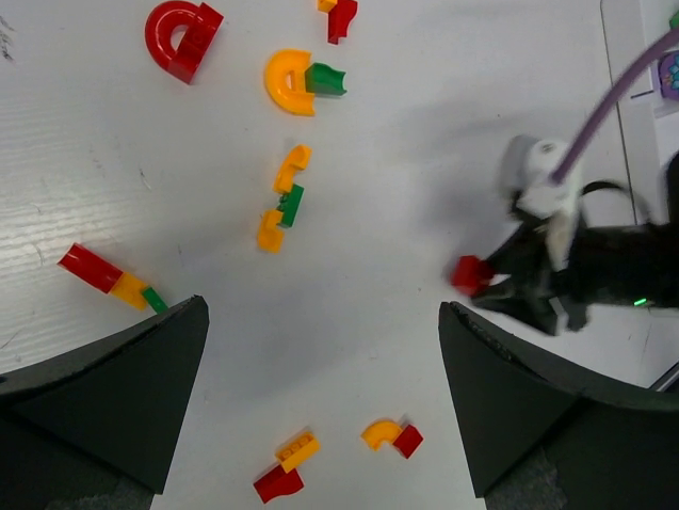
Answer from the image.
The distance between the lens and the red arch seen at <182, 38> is 0.270 m.
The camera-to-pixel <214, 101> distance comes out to 0.298 m.
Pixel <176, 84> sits 0.285 m from the camera.
